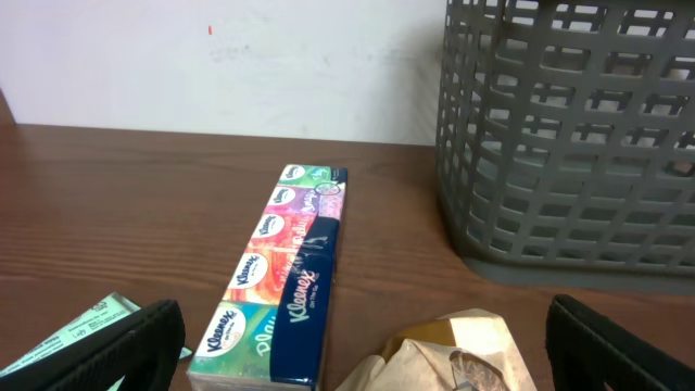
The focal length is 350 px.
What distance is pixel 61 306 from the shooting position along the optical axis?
0.288 m

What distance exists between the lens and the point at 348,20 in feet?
1.696

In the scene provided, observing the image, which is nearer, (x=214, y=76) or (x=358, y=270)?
(x=358, y=270)

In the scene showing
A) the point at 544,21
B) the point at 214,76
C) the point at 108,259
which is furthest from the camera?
the point at 214,76

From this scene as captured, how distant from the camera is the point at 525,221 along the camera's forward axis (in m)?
0.281

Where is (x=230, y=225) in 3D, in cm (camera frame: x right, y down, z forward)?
(-13.5, 3.3, 39.6)

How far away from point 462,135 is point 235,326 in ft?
0.825

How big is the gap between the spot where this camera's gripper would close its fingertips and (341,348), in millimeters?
197

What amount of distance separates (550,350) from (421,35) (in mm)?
528

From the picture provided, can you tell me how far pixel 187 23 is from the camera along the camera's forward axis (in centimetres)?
52.2

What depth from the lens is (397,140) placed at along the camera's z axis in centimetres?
61.7

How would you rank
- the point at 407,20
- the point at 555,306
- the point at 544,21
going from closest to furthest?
the point at 555,306, the point at 544,21, the point at 407,20

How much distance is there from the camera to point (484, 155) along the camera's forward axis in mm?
294

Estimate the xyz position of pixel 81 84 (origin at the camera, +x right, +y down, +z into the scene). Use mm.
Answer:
(-440, -183, 570)

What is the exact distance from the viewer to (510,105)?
9.93 inches

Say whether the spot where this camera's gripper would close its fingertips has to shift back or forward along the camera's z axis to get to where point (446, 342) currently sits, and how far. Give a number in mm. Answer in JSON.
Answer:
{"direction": "forward", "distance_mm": 156}

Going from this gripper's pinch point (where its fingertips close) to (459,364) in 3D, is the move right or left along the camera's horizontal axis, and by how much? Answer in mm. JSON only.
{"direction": "right", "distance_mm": 64}

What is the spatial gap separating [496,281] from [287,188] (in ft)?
0.754

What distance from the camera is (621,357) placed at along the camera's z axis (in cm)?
6.4

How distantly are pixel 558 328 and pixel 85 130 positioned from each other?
0.729 metres

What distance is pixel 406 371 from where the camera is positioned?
200 mm

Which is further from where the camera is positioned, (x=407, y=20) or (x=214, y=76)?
(x=214, y=76)

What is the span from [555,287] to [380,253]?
17.2cm

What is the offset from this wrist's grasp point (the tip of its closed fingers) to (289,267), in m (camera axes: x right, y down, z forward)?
(-0.046, 0.021, 0.172)

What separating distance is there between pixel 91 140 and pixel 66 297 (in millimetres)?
361

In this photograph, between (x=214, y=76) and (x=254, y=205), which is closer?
(x=254, y=205)

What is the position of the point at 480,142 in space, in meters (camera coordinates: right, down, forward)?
(0.108, -0.044, 0.293)
